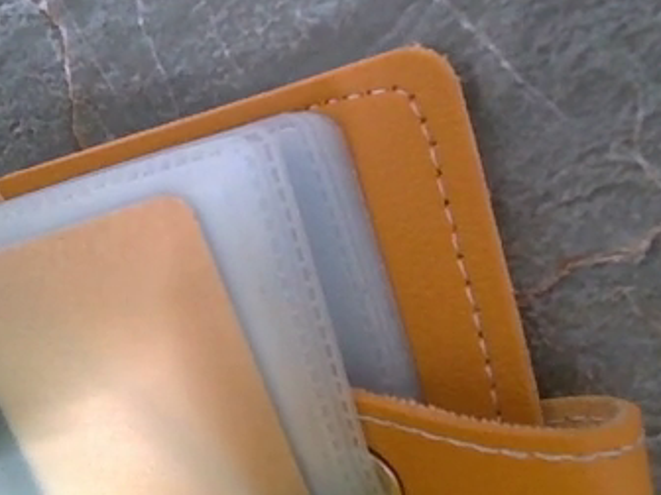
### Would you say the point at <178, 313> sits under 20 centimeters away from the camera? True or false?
true

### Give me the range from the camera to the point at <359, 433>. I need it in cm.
8.1 centimeters

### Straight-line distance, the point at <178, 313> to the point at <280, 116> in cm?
2.4 centimeters

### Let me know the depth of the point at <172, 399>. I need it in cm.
8.6 centimeters

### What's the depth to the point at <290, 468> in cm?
8.5 centimeters

